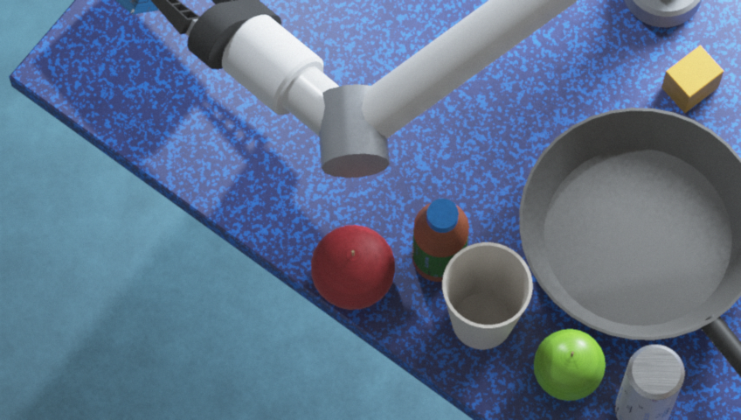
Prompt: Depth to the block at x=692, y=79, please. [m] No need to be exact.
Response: Approximately 2.7 m

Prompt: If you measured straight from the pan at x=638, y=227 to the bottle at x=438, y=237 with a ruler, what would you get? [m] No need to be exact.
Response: Approximately 0.2 m

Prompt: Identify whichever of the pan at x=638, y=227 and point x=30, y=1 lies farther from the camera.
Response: Point x=30, y=1

